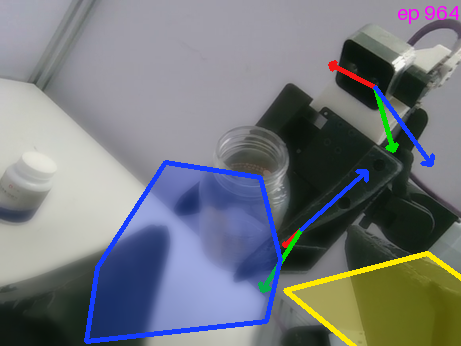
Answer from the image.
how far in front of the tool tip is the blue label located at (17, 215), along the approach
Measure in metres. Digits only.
0.138

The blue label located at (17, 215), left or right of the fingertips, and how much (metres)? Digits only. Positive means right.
-0.295

